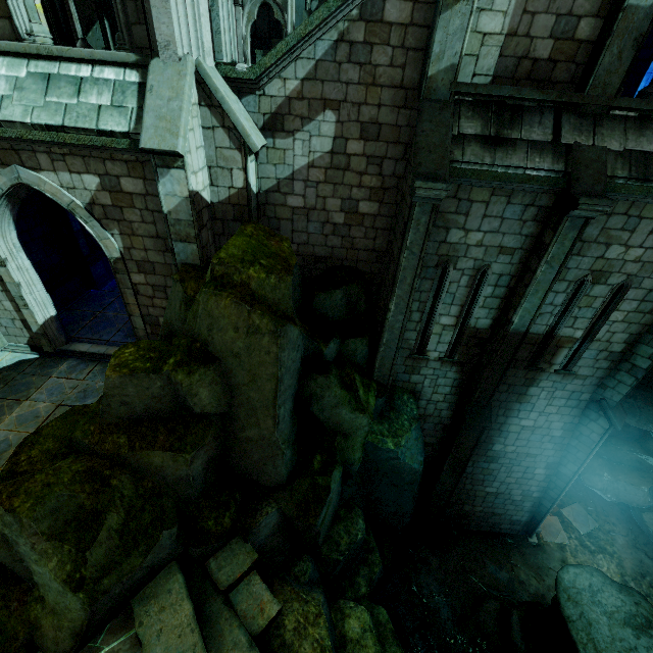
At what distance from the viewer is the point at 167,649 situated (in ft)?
16.6

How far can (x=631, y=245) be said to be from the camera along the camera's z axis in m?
7.45

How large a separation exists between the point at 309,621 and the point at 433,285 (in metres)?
7.61

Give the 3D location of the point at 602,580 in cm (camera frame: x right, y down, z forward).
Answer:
(713, 655, 843)

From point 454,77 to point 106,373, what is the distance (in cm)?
847

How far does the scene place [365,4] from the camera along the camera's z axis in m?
6.17

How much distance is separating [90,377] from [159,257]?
14.8ft

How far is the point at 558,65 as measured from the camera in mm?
6480

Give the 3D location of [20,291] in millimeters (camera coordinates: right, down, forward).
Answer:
(-8263, -952, 8828)

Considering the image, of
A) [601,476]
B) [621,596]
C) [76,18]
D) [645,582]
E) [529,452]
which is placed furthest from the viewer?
[601,476]

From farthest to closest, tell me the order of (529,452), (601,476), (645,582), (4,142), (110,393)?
(601,476)
(645,582)
(529,452)
(4,142)
(110,393)

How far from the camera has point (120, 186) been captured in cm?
710

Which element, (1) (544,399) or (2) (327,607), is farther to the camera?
(1) (544,399)

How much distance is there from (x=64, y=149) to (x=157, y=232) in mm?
2238

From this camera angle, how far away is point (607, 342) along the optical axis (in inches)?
356

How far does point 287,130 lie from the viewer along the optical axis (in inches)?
294

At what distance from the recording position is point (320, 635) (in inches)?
236

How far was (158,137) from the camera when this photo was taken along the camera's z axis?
6.04 metres

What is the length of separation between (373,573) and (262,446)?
5190 millimetres

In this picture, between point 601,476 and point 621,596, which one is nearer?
point 621,596

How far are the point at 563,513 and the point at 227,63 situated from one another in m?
20.8

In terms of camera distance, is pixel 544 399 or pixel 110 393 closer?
pixel 110 393

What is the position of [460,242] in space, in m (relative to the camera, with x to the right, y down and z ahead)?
(3.16, -1.98, 7.69)
